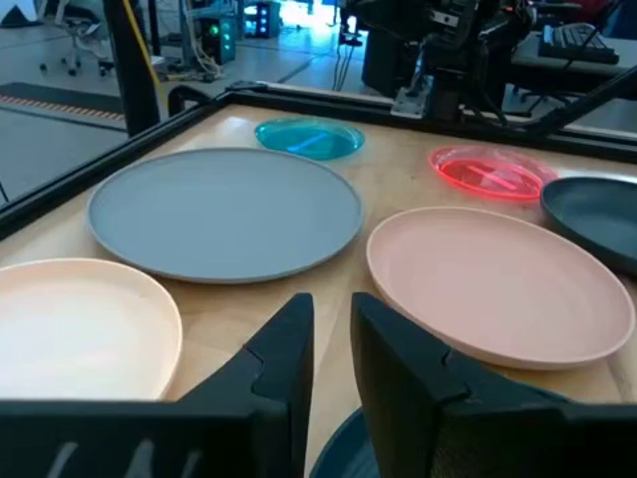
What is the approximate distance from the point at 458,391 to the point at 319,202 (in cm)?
39.9

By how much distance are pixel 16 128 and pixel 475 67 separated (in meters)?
3.031

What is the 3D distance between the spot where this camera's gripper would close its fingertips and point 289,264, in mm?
246

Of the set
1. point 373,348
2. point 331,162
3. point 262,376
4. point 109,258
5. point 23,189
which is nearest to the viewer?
point 262,376

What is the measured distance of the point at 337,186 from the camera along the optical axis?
0.474 m

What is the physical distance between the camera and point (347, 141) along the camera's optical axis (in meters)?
0.624

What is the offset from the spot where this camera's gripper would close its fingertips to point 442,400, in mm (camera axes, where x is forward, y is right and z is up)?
(-51, 14, -2)

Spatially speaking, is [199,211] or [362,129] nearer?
[199,211]

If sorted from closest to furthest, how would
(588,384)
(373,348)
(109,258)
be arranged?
(373,348), (588,384), (109,258)

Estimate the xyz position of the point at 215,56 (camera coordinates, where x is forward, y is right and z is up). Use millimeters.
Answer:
(4249, -1034, 1825)

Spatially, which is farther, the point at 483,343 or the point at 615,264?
the point at 615,264

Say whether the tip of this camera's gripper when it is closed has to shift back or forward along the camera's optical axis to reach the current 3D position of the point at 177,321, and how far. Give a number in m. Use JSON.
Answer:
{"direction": "forward", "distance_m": 0.169}

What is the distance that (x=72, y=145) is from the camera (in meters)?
2.505

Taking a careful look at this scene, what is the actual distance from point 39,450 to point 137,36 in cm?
157.6

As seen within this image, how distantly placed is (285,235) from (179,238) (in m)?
0.096

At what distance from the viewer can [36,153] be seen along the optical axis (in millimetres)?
2382

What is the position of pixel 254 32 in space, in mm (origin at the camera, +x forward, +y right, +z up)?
(5032, -765, 2431)

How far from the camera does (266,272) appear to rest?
1.108ft

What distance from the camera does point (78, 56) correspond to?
13.464ft

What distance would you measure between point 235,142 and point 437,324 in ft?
1.310

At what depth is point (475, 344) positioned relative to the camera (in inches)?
11.37

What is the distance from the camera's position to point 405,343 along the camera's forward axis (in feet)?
0.253

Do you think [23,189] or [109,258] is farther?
[23,189]

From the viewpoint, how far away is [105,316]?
29.7 centimetres

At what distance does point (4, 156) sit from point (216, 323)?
2721 mm

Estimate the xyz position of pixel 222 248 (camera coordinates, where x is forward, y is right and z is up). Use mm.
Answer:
(370, -84, -9)

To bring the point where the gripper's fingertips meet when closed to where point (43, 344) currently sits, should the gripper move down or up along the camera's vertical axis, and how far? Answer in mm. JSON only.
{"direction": "down", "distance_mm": 49}
